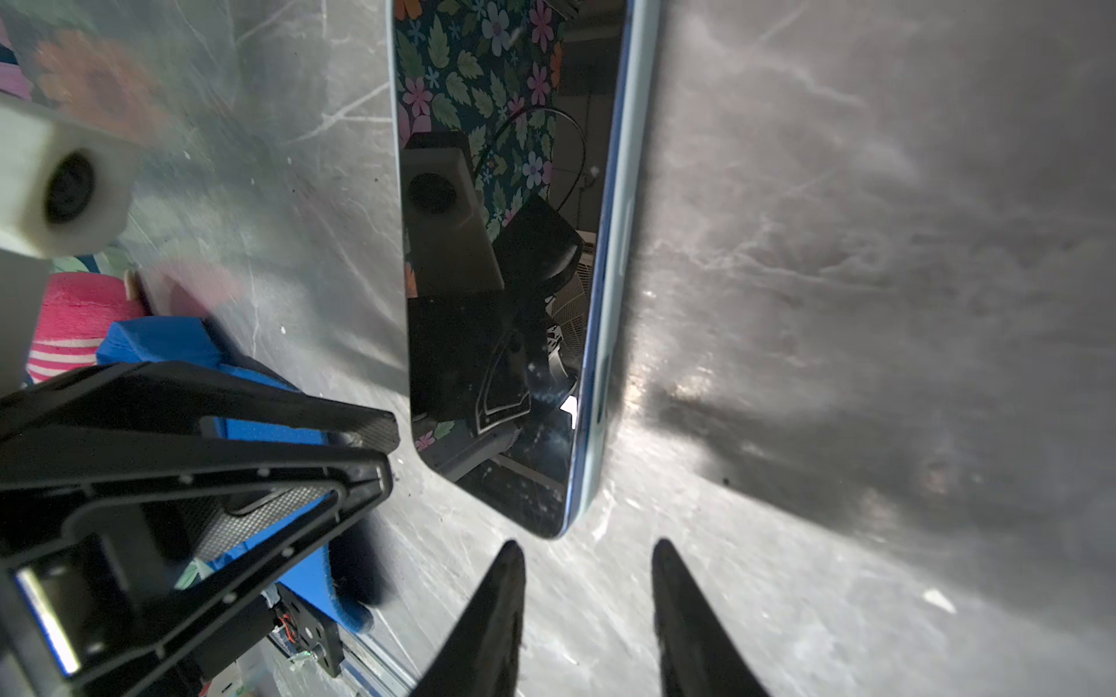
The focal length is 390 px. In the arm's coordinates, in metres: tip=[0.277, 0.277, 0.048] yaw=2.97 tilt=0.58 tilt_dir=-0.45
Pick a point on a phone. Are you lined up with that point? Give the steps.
Phone: pixel (521, 78)
Spot straight below the gripper: (638, 475)
Error right in the picture ≈ -0.031 m
Error up in the picture ≈ 0.104 m
Picture right, in the arm's axes = (cos(yaw), sin(yaw)) = (cos(2.97), sin(2.97)) = (-0.985, 0.171)
Picture up, in the arm's axes = (-sin(yaw), cos(yaw)) = (-0.171, -0.985)
Move = error right × picture right + error up × picture up = -0.031 × (-0.985, 0.171) + 0.104 × (-0.171, -0.985) = (0.013, -0.108) m
New position = tip + move = (0.277, 0.277) + (0.013, -0.108) = (0.290, 0.169) m
Length of the move = √(0.013² + (-0.108)²) = 0.109 m
Lined up (within 0.02 m)? 0.109 ≥ 0.02, so no
